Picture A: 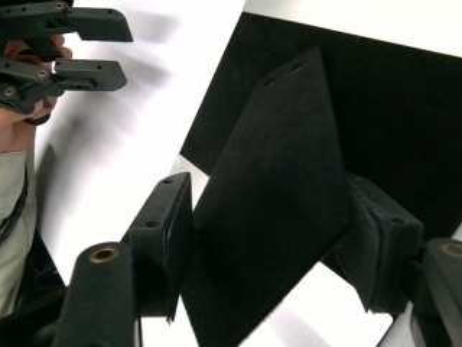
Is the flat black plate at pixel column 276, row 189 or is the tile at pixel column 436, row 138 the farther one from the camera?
tile
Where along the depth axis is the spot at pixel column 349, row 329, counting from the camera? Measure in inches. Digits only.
5.4
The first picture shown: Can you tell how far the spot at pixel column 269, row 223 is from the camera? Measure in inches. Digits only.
3.1
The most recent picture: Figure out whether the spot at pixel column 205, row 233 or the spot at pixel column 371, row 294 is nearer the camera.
spot at pixel column 371, row 294
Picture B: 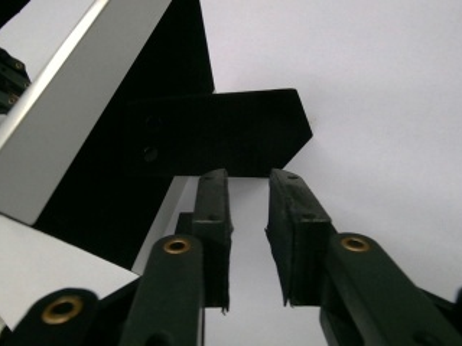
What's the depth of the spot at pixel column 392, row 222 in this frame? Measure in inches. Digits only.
7.8
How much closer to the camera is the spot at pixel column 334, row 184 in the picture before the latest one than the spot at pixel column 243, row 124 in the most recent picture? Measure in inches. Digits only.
4.6
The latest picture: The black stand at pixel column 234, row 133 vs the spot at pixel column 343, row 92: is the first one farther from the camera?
no
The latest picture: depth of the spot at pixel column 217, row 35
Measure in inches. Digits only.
13.5
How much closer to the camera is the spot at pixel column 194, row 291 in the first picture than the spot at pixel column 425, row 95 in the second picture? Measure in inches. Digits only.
6.0
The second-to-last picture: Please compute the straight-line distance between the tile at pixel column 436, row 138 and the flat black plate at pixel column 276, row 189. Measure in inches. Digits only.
3.1
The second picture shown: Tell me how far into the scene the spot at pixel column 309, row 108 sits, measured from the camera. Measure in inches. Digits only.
10.2
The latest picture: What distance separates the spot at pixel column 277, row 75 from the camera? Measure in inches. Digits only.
11.3
